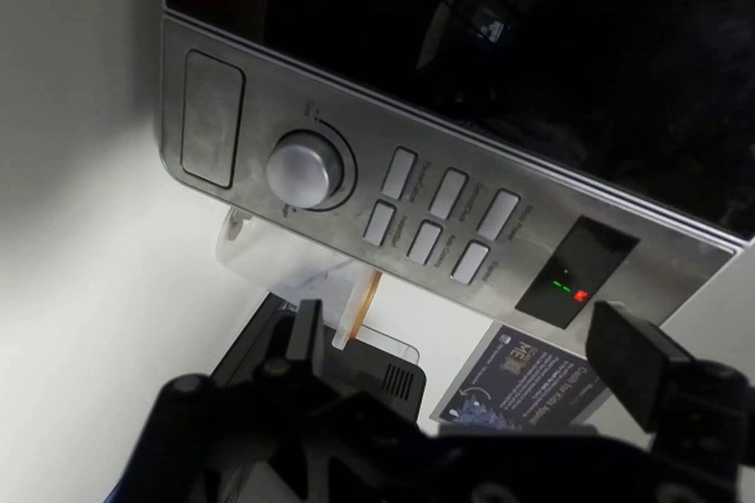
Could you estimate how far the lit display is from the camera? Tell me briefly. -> That's 21.1 centimetres.
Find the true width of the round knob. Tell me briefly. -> I'd estimate 3.0 centimetres.
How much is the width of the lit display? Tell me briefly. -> Just about 2.4 centimetres.
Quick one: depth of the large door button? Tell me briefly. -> I'd say 22.8 centimetres.
